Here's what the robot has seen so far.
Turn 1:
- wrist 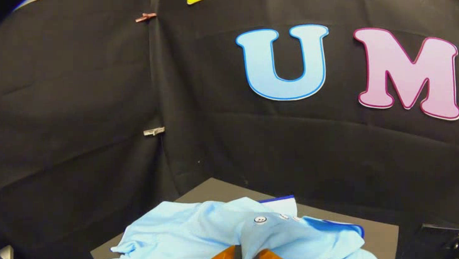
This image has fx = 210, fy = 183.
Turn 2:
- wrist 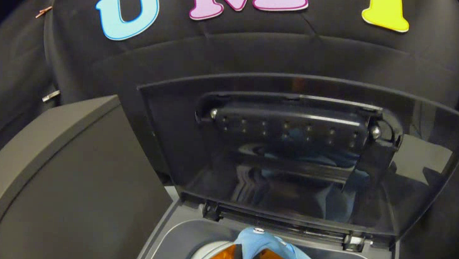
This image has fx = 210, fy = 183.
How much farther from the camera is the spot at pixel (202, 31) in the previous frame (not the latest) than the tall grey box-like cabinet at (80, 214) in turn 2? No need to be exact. 588 mm
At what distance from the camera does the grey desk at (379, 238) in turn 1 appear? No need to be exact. About 177 mm
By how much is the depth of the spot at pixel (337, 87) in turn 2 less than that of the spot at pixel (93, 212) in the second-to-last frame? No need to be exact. 550 mm
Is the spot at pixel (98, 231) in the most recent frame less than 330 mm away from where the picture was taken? Yep
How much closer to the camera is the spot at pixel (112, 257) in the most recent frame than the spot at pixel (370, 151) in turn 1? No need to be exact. 373 mm
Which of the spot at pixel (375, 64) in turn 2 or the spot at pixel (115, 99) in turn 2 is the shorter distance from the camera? The spot at pixel (115, 99) in turn 2
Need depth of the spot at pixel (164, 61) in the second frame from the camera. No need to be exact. About 688 mm
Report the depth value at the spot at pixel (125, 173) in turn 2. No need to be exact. About 253 mm
